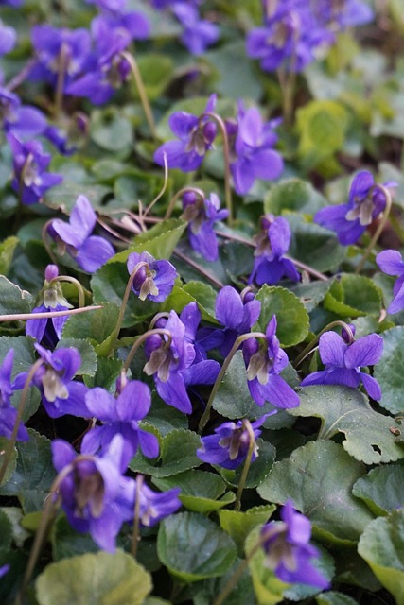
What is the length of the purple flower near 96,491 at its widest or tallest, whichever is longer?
I'd say 2.5 centimetres.
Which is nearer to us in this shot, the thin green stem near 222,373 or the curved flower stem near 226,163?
It looks like the thin green stem is nearer.
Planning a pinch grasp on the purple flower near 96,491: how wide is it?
roughly 1.5 centimetres
